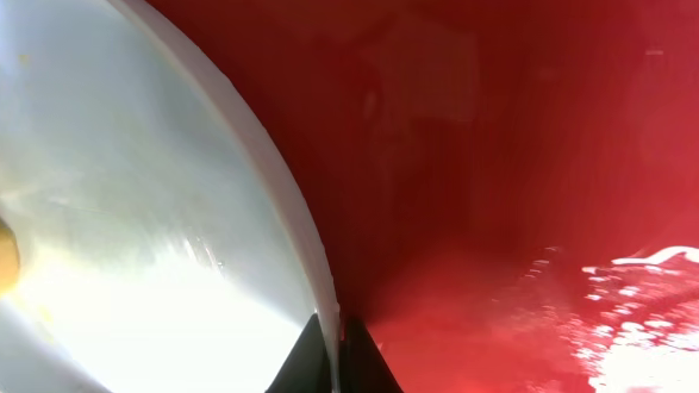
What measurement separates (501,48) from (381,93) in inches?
0.89

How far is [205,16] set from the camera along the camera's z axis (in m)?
0.08

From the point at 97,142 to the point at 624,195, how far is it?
0.434 feet

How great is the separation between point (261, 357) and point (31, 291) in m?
0.11

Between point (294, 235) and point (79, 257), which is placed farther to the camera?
point (79, 257)

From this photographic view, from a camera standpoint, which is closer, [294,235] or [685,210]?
[685,210]

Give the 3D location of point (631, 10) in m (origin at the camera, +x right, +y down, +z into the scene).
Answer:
(0.042, -0.028, 0.058)

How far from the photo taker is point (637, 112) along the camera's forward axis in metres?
0.06

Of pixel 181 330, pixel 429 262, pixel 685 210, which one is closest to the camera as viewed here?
pixel 685 210

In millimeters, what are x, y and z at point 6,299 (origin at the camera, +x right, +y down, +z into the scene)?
(-145, 43, 157)

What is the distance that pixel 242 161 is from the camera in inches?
3.78

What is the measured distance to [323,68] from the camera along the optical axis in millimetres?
78

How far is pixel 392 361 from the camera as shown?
4.01 inches

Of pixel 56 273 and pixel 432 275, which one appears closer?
pixel 432 275

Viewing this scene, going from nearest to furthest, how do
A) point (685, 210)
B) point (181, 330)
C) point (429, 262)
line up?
point (685, 210), point (429, 262), point (181, 330)

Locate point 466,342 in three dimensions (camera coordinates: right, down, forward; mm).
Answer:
(27, 34, 91)

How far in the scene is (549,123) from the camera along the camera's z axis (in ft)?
0.22

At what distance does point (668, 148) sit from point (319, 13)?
6.4 cm

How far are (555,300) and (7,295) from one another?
201 millimetres

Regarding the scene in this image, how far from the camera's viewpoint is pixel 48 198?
0.13 m

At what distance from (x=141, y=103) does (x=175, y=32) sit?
2.2cm

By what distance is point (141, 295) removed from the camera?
0.13 metres

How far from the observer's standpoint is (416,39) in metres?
0.07
